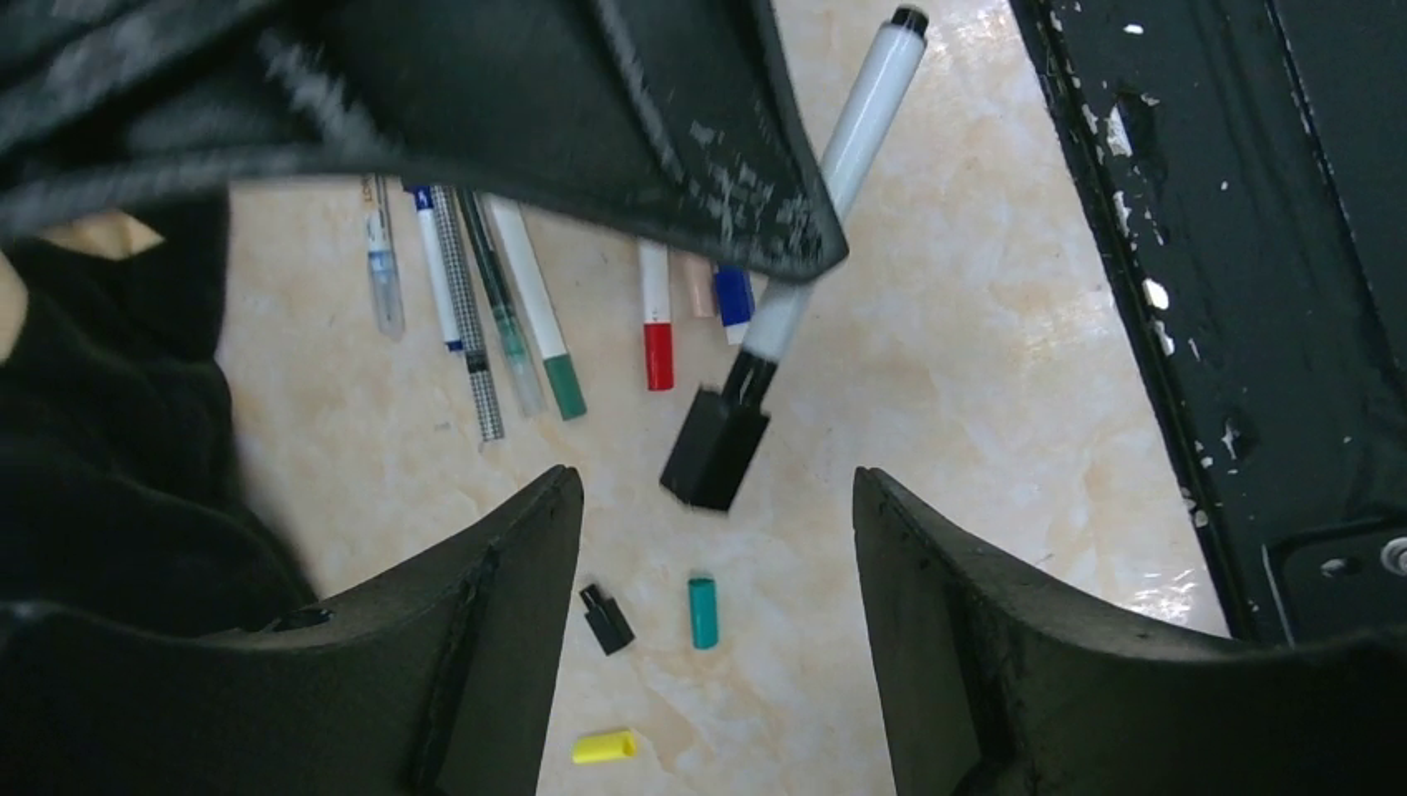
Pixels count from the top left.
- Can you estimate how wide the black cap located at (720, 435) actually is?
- Side to side, the width of the black cap located at (720, 435) is about 0.015 m.
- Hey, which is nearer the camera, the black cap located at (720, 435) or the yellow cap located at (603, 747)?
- Between the yellow cap located at (603, 747) and the black cap located at (720, 435), the nearer to the camera turns out to be the black cap.
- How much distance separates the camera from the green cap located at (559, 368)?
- The depth of the green cap located at (559, 368) is 0.337 m.
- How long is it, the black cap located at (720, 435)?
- The object referred to as the black cap located at (720, 435) is roughly 0.022 m long.
